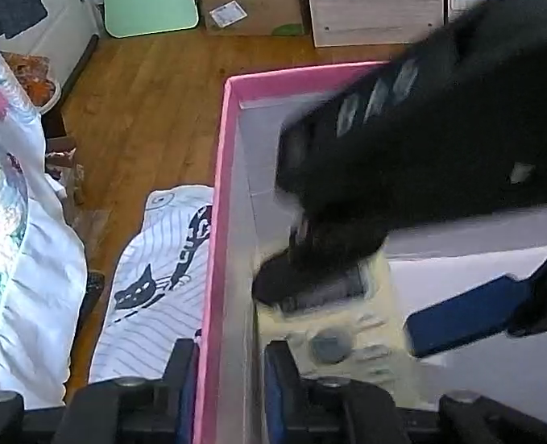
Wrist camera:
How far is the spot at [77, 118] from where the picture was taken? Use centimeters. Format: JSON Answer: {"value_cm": 185}
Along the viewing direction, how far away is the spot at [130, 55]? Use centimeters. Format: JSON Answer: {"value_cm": 215}
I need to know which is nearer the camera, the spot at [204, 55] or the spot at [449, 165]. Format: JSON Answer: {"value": "spot at [449, 165]"}
